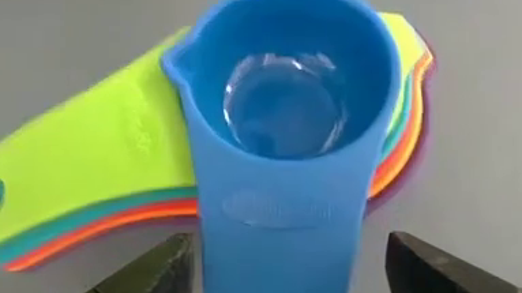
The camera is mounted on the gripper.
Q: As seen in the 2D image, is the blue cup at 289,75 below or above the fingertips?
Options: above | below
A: above
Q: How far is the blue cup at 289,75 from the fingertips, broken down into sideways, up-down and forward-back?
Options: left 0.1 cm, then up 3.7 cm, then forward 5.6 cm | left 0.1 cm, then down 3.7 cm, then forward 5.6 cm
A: left 0.1 cm, then up 3.7 cm, then forward 5.6 cm
